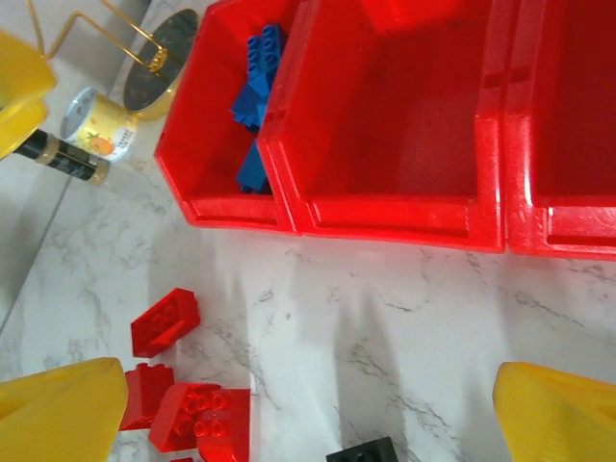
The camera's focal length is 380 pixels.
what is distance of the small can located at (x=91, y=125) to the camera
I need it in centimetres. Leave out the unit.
45.9

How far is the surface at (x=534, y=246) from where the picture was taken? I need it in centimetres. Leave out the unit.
16.4

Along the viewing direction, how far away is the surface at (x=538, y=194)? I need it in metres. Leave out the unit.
0.155

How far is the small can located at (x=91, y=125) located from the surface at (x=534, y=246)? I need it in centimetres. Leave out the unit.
48.7

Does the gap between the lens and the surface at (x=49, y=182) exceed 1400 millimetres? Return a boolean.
False

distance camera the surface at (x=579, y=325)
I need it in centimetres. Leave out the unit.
17.3

